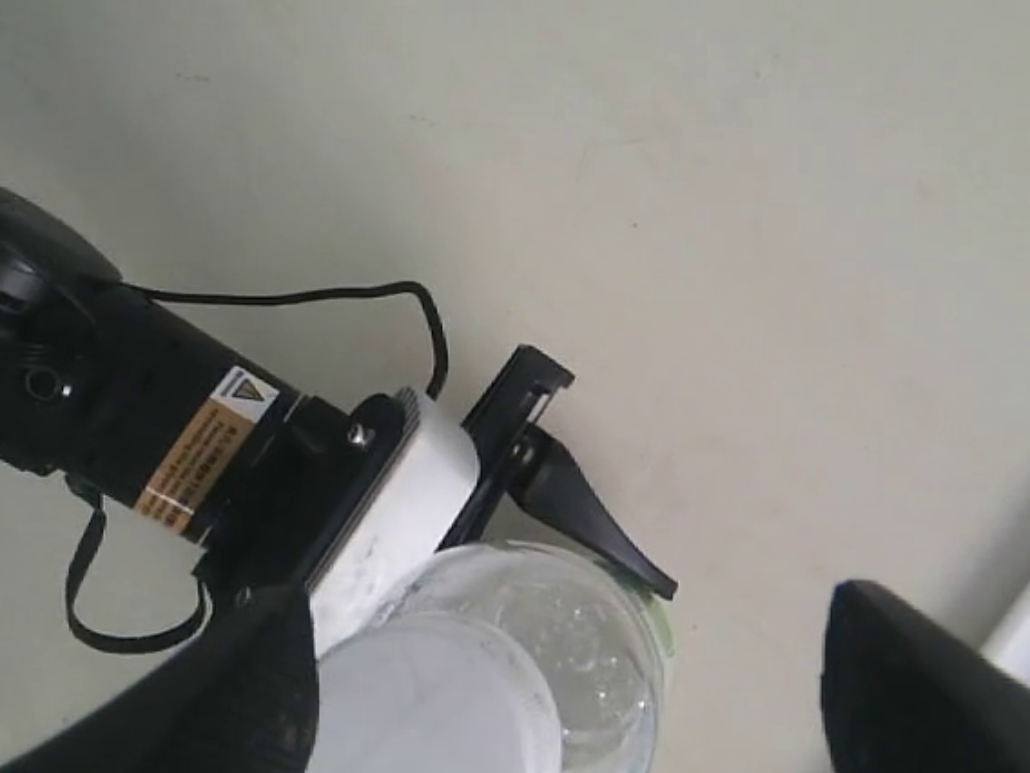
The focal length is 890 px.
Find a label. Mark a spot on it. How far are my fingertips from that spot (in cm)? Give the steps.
Where the fingertips would meet: pixel (574, 651), depth ≈ 12.0 cm
Label: pixel (213, 436), depth ≈ 26.3 cm
Forward = object depth - fingertip depth = 26.3 - 12.0 = 14.3 cm
Right of the fingertips ≈ -10.4 cm
Down from the fingertips ≈ -2.3 cm
Distance = √(forward² + right² + down²) = √(14.3² + (-10.4)² + (-2.3)²) = 17.8 cm
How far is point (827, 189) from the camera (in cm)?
38.2
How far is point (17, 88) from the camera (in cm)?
44.9
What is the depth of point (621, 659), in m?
0.178
